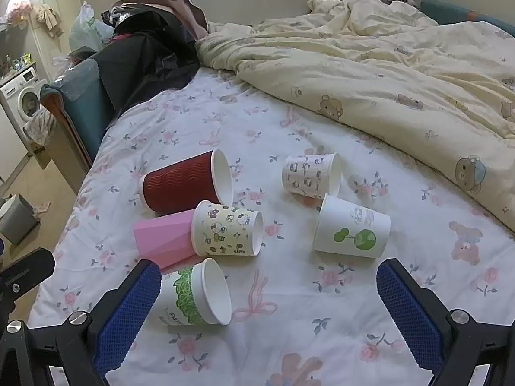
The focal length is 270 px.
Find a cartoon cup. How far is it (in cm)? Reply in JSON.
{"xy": [227, 229], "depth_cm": 28.9}
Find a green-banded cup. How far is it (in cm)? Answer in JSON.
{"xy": [197, 298], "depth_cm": 22.1}
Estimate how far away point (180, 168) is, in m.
0.356
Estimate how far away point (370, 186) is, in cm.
36.3
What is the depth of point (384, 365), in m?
0.196
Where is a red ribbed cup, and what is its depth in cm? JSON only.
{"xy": [186, 182], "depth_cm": 34.3}
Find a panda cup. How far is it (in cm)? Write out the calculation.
Pixel: (311, 175)
Edge pixels: (310, 155), (312, 198)
Span in the image = √((312 - 310)² + (198 - 155)²) = 43 px
Real span ≈ 5.9 cm
Depth = focal length · real span / span in the image = 270 · 5.9 / 43 = 37.0 cm
